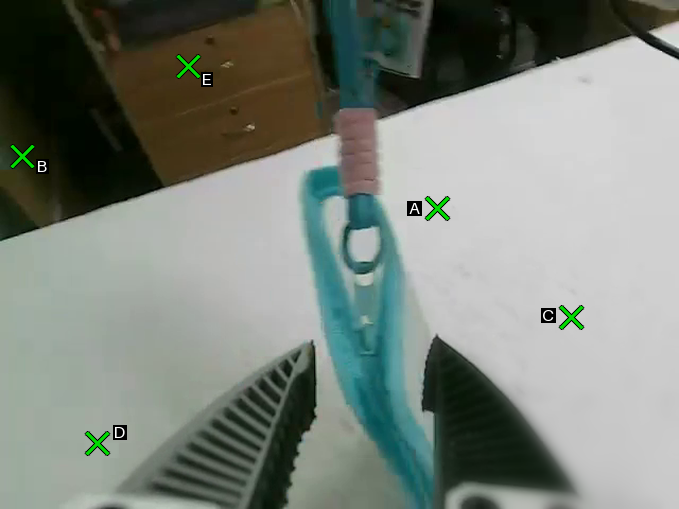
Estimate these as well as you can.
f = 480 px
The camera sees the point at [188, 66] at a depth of 1.158 m.
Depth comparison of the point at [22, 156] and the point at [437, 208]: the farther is the point at [22, 156].
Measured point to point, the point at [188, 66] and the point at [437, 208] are 0.908 m apart.
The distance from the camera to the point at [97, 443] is 0.362 m.
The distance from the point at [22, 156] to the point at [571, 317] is 1.295 m.
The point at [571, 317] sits 0.392 m from the camera.
